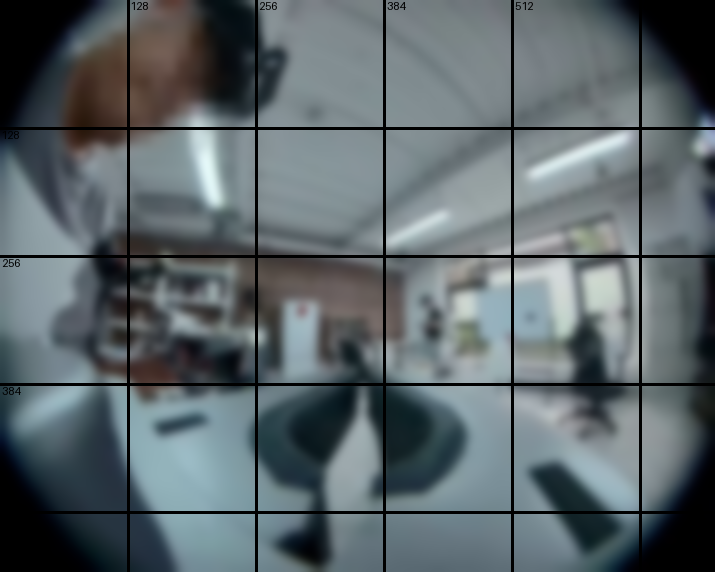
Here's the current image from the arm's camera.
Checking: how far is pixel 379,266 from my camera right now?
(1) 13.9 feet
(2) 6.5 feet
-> (1) 13.9 feet
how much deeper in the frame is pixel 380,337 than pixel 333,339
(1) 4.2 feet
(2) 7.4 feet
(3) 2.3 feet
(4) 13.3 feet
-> (3) 2.3 feet
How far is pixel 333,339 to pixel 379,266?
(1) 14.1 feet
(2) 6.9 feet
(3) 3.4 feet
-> (2) 6.9 feet
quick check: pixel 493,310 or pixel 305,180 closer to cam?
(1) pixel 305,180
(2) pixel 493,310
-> (1) pixel 305,180
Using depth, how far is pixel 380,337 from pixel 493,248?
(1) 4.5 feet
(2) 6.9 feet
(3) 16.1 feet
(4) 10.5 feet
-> (4) 10.5 feet
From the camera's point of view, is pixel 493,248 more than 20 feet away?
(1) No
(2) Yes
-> (1) No
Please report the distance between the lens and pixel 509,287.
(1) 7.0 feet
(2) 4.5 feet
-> (1) 7.0 feet
